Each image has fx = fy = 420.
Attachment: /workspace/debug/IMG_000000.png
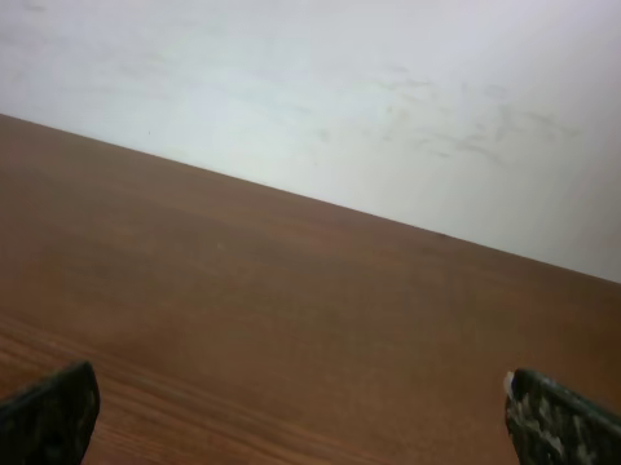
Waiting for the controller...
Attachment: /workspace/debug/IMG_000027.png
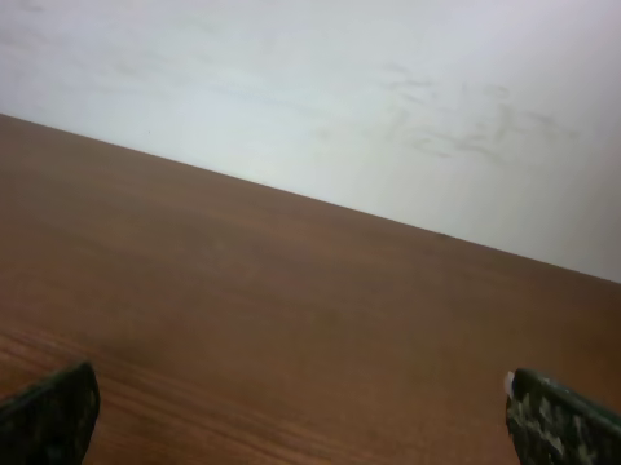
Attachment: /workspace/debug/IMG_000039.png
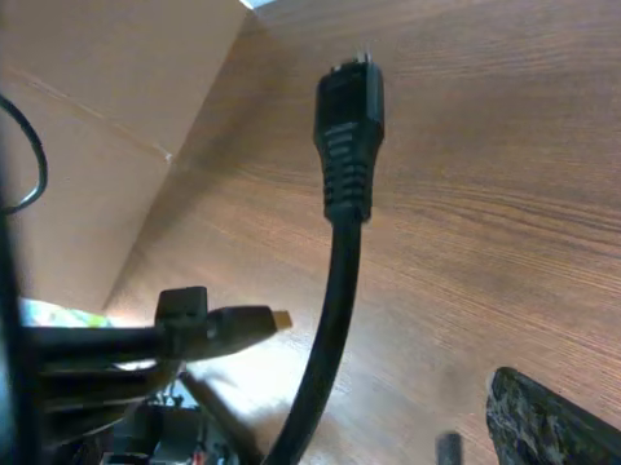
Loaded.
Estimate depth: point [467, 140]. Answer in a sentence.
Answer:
Seen from the camera, point [467, 140] lies at a depth of 44.4cm.
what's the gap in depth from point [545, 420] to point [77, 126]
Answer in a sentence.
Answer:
Behind point [545, 420], at a greater camera distance, sits point [77, 126], by 78.3cm.
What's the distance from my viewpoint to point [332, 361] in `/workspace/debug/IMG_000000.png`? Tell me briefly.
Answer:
Point [332, 361] in `/workspace/debug/IMG_000000.png` has a depth from the camera of 35.3cm.
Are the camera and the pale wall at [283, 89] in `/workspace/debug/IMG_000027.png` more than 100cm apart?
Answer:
No
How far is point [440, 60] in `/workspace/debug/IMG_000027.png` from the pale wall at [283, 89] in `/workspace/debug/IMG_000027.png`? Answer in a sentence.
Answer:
distance from point [440, 60] in `/workspace/debug/IMG_000027.png` to the pale wall at [283, 89] in `/workspace/debug/IMG_000027.png` is roughly 21.0cm
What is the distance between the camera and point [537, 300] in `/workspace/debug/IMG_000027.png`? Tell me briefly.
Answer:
The distance from the camera to point [537, 300] in `/workspace/debug/IMG_000027.png` is 51.6cm.
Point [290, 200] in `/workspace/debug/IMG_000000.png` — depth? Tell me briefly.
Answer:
Along the camera's viewing axis, point [290, 200] in `/workspace/debug/IMG_000000.png` is 62.2cm out.
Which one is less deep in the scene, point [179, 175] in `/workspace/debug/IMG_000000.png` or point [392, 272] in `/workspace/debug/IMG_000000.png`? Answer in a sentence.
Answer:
Of point [392, 272] in `/workspace/debug/IMG_000000.png` and point [179, 175] in `/workspace/debug/IMG_000000.png`, the one nearer the lens is point [392, 272] in `/workspace/debug/IMG_000000.png`.
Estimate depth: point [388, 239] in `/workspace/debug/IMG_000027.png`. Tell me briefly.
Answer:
The camera sees point [388, 239] in `/workspace/debug/IMG_000027.png` at a depth of 57.7cm.
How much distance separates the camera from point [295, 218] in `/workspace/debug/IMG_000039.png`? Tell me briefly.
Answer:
Looking through the camera, point [295, 218] in `/workspace/debug/IMG_000039.png` is about 59.4cm away.
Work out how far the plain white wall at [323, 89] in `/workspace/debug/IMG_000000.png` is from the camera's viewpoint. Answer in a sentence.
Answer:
From where the picture was taken, the plain white wall at [323, 89] in `/workspace/debug/IMG_000000.png` is about 57.5cm away.
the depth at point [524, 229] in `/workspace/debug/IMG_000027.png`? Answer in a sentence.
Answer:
The distance between the camera and point [524, 229] in `/workspace/debug/IMG_000027.png` comes out to 60.4cm.
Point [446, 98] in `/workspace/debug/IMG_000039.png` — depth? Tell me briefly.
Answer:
In camera coordinates, point [446, 98] in `/workspace/debug/IMG_000039.png` has a depth of 48.6cm.
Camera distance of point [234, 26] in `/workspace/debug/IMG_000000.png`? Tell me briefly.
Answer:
In camera coordinates, point [234, 26] in `/workspace/debug/IMG_000000.png` has a depth of 56.1cm.
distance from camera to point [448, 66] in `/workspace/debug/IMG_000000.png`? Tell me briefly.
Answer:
Point [448, 66] in `/workspace/debug/IMG_000000.png` appears at a camera distance of 53.4cm.
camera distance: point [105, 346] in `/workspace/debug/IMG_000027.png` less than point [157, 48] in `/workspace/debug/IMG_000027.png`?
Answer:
Yes
